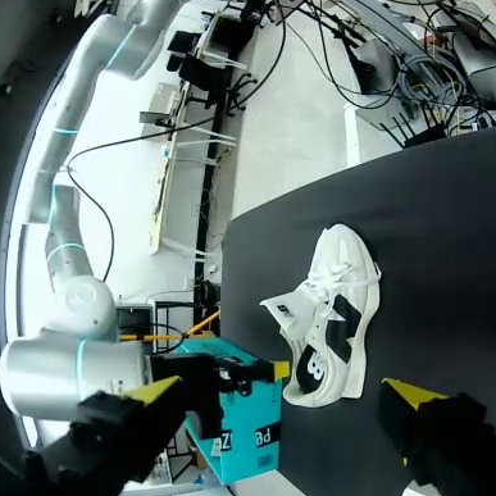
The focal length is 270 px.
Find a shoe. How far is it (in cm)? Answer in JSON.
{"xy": [326, 318], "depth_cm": 37.0}
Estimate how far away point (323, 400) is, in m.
0.371
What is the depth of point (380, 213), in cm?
39.1
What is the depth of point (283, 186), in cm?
198.5
